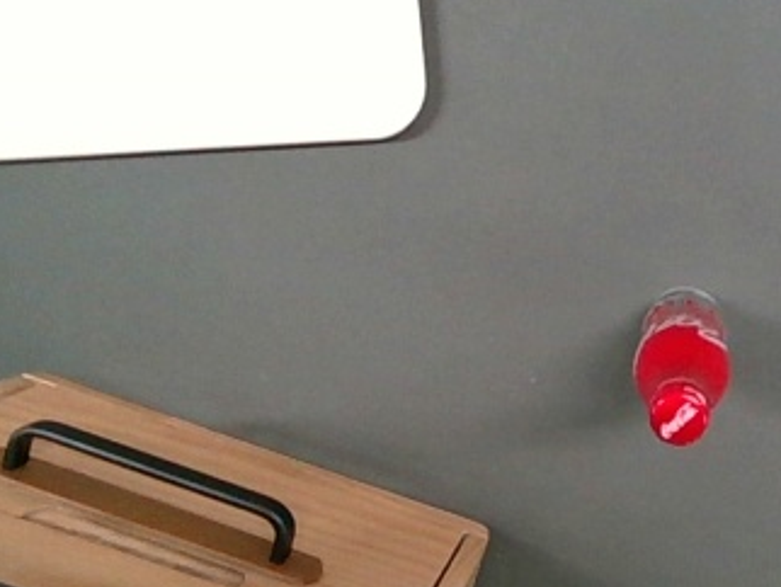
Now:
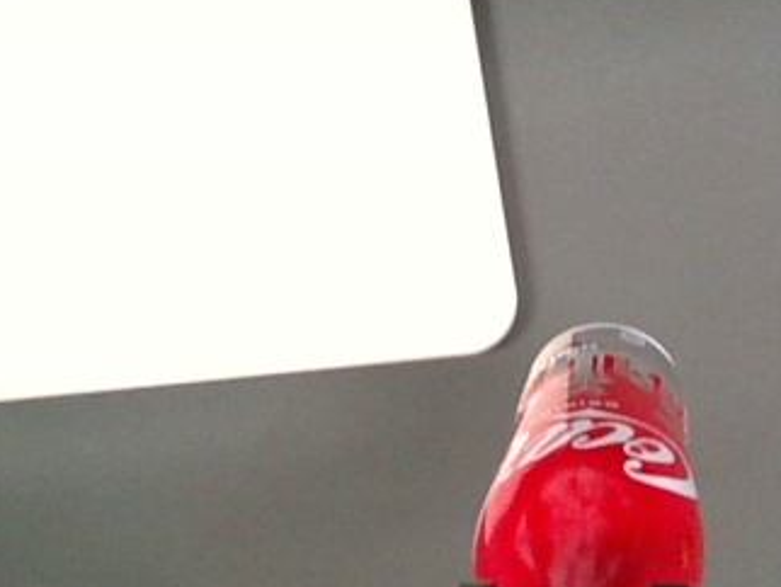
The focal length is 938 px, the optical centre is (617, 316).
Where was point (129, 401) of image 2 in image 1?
[56, 174]
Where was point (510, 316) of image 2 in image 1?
[418, 105]
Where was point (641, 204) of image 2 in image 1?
[545, 9]
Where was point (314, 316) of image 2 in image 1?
[237, 99]
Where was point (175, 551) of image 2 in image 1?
[88, 327]
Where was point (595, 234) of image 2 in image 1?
[502, 34]
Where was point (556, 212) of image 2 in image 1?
[468, 11]
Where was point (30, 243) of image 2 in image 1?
out of view
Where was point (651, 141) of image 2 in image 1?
out of view
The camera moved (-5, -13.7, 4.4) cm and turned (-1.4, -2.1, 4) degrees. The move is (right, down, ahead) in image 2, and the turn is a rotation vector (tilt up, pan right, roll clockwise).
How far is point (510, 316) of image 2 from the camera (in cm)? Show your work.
In image 1: (418, 105)
Lens distortion: small
With the camera's turn undone = (418, 105) rotated by (1.4, 2.1, -4) degrees = (438, 96)
Parallax in y = 96 - 316 = -220 px
Pixels from centre = 96 - 316 = -220 px
Depth = (focal length * move down - pixels from centre * move ahead) / parallax = (938 * (-13.7) - (-220) * 4.4) / (-220) = (-12850.6 - (-968)) / (-220) = -11882.6 / (-220) = 54.0 cm
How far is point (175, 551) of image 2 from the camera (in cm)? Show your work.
In image 1: (88, 327)
Lens distortion: small
With the camera's turn undone = (88, 327) rotated by (1.4, 2.1, -4) degrees = (134, 339)
Parallax in y = 339 - 551 = -212 px
Pixels from centre = 339 - 316 = 23 px
Depth = (focal length * move down - pixels from centre * move ahead) / parallax = (938 * (-13.7) - 23 * 4.4) / (-212) = (-12850.6 - 101.2) / (-212) = -12951.8 / (-212) = 61.1 cm
